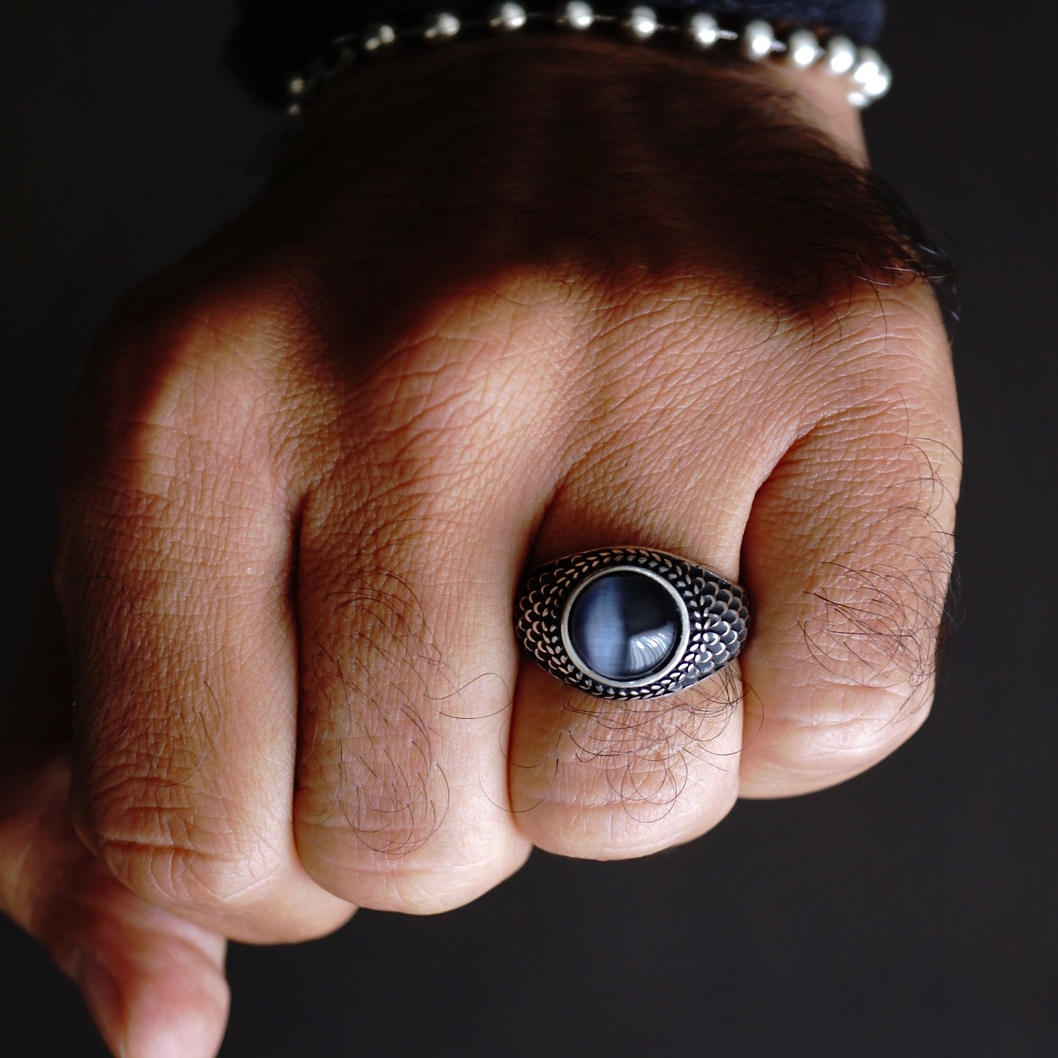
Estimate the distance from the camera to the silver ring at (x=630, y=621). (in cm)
The camera depth at the silver ring at (x=630, y=621) is 14.7 cm.

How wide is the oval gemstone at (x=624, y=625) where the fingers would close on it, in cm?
The estimated width of the oval gemstone at (x=624, y=625) is 1.1 cm.

